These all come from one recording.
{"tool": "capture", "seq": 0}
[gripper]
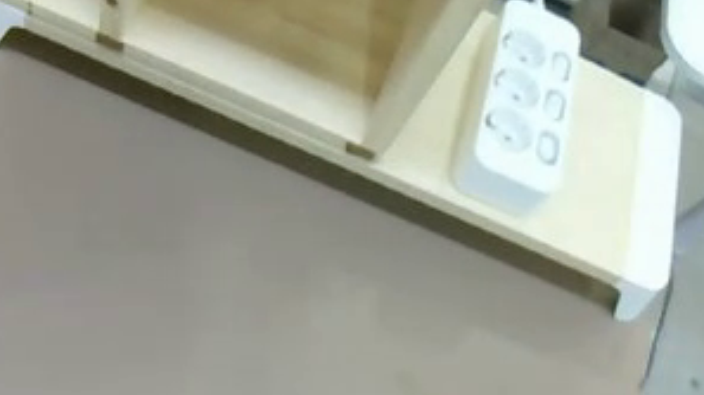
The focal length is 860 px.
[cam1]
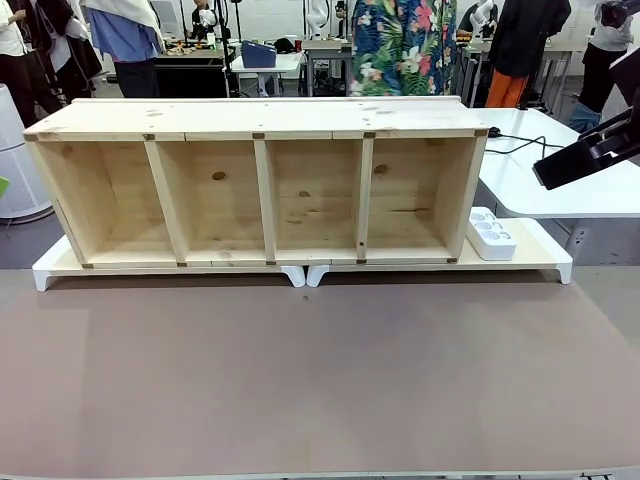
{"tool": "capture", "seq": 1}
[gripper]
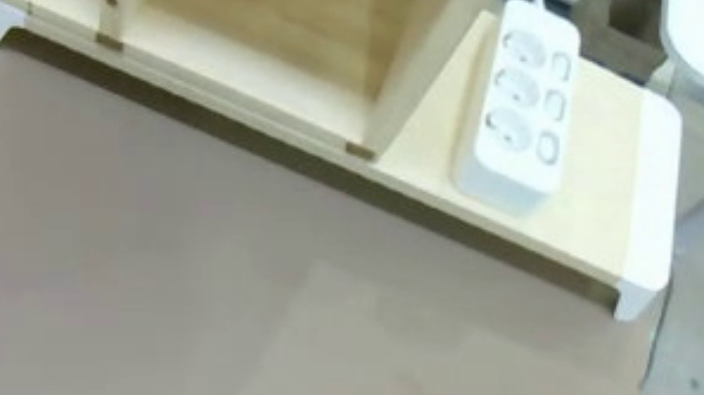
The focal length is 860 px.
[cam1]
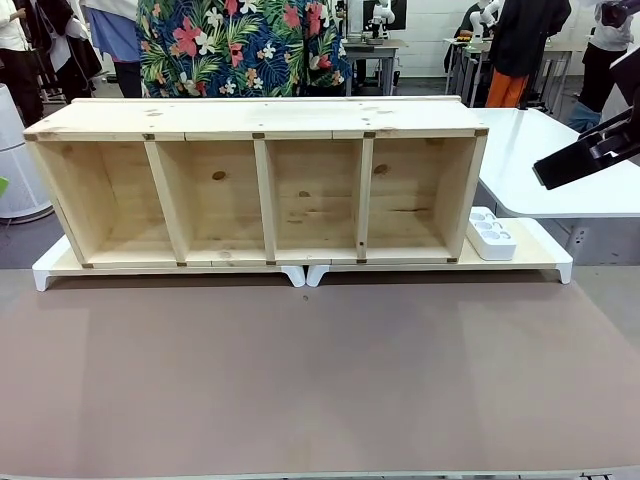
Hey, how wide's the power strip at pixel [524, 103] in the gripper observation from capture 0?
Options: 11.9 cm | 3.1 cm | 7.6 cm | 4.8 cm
7.6 cm

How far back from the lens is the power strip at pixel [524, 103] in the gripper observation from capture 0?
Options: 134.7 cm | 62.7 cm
62.7 cm

